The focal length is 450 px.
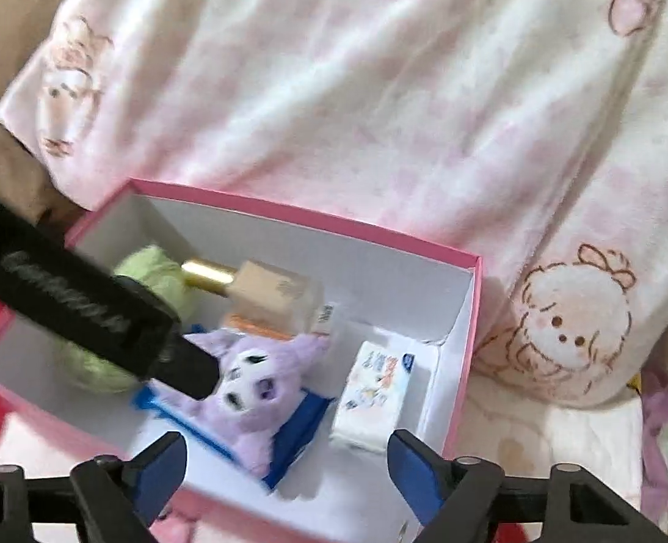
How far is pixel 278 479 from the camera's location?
271 millimetres

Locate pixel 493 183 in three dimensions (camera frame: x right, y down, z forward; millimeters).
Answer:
(108, -61, 291)

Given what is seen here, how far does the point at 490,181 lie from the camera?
0.955ft

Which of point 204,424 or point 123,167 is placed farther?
point 123,167

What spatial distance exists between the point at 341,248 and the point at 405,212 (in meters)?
0.054

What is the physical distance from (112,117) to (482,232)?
0.314m

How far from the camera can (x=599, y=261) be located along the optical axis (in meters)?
0.283

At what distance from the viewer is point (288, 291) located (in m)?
0.320

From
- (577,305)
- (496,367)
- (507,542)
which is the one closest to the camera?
(507,542)

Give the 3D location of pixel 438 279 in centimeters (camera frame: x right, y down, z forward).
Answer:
(7.6, 0.5, 32.3)

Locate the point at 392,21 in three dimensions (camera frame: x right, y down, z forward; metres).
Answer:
(0.043, -0.170, 0.274)

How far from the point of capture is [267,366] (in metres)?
0.289

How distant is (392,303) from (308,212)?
0.324 ft

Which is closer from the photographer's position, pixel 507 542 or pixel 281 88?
pixel 507 542

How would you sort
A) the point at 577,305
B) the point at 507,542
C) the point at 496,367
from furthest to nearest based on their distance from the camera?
1. the point at 496,367
2. the point at 577,305
3. the point at 507,542

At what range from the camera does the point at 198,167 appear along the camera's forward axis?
0.361 m

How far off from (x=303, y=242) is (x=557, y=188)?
18.8cm

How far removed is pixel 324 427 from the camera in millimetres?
314

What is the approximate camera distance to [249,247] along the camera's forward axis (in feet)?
1.177

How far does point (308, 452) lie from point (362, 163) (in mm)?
212

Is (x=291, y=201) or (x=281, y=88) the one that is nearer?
(x=281, y=88)

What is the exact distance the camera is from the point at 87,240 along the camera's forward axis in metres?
0.310

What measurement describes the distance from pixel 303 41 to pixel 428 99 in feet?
0.320
